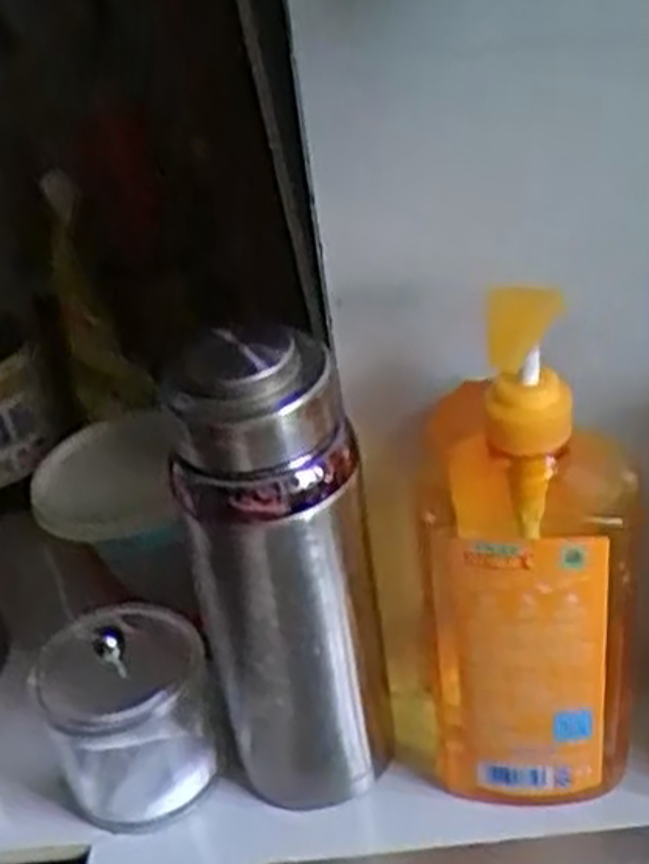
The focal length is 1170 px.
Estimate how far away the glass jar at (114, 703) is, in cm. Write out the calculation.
Edge pixels: (92, 611), (171, 818)
True size ≈ 10.9 cm
Size in pixels = √((171 - 92)² + (818 - 611)²) = 222 px
Depth = focal length × true size / size in pixels = 1170 × 10.9 / 222 = 57.4 cm
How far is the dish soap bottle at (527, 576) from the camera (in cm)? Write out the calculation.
Edge pixels: (527, 287), (527, 802)
True size ≈ 23.5 cm
Size in pixels = 802 - 287 = 515 px
Depth = focal length × true size / size in pixels = 1170 × 23.5 / 515 = 53.4 cm
